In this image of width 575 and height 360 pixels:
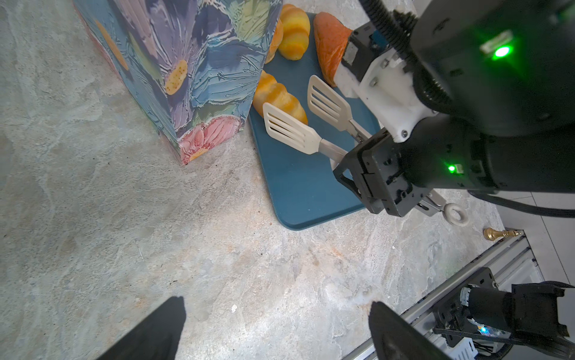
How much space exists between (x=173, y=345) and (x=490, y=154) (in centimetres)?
19.0

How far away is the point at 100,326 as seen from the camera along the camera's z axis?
0.221 metres

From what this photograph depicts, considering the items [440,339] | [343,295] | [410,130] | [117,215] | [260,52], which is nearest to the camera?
[410,130]

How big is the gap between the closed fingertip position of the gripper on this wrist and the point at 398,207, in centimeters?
13.9

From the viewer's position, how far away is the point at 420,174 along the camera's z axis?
166 millimetres

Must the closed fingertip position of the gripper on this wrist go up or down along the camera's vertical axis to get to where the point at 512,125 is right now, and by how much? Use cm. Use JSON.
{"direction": "up", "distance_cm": 8.1}

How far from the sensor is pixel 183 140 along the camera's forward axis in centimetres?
22.5

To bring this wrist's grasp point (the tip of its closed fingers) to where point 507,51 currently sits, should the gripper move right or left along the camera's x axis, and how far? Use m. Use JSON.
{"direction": "right", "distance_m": 0.091}

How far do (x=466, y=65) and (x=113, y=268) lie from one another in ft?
1.115

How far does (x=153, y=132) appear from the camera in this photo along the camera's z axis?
0.915ft

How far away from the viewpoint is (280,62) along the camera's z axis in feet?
1.210

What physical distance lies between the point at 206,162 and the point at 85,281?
0.187 metres

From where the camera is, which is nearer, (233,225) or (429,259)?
(233,225)

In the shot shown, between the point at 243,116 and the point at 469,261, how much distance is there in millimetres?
561

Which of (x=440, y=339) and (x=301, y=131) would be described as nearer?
(x=301, y=131)

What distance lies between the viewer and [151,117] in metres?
0.242

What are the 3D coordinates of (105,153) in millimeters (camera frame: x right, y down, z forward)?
(-217, -45, 255)

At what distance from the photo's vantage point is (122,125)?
10.52 inches

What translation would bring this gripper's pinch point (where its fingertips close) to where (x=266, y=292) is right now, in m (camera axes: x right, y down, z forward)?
(-0.015, 0.084, 0.194)

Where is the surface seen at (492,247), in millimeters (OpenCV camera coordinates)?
(533, 130, 498)

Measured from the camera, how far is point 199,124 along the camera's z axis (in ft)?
0.753

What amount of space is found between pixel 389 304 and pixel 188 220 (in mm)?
361

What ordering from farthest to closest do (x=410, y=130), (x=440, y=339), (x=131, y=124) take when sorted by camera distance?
(x=440, y=339) > (x=131, y=124) > (x=410, y=130)

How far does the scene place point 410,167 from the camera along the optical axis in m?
0.172

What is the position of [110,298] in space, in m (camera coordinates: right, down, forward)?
(-0.190, 0.113, 0.229)

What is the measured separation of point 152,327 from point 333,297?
0.307 metres

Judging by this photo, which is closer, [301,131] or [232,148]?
[301,131]
